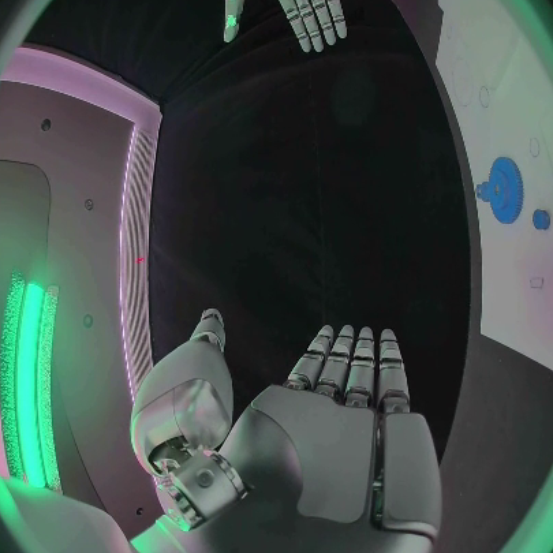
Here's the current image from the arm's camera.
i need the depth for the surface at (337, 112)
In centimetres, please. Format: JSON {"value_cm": 52.1}
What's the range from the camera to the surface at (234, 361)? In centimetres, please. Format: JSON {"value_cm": 75.1}
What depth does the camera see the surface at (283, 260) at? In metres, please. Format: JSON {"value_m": 0.631}
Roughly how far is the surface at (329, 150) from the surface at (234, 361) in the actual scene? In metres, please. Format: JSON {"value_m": 0.743}
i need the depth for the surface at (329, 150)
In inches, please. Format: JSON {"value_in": 21.4}
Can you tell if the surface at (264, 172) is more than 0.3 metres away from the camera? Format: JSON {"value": true}
